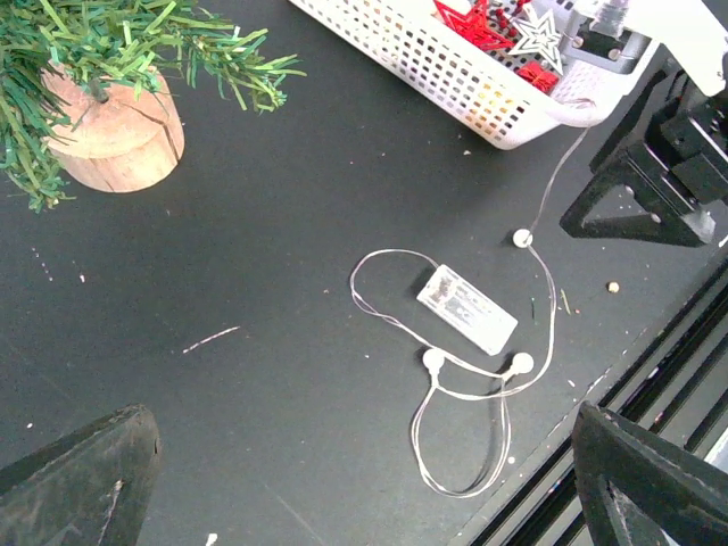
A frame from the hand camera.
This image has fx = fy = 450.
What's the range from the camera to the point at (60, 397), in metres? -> 0.296
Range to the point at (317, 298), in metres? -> 0.347
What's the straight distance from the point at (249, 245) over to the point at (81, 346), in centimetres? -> 13.6
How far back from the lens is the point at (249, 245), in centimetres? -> 35.1
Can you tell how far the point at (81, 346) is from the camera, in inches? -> 12.1
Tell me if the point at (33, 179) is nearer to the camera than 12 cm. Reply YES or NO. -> NO
